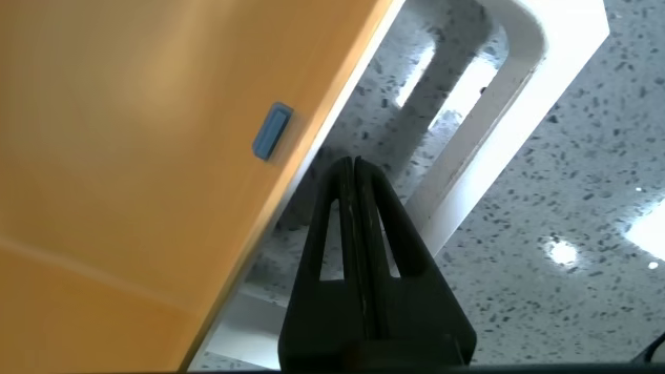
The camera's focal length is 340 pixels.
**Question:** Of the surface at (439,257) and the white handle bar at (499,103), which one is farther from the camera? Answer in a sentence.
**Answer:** The surface at (439,257) is farther.

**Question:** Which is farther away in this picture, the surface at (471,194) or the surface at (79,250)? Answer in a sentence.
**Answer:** The surface at (79,250) is further away.

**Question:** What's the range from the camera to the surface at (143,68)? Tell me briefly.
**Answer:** Depth: 0.108 m.

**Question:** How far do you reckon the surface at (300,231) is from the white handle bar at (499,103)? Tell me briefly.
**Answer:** Around 0.086 m.

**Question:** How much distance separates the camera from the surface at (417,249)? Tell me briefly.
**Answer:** 0.086 m.

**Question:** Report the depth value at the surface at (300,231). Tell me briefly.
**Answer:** About 0.140 m from the camera.

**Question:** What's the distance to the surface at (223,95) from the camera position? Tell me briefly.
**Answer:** Roughly 0.113 m from the viewpoint.

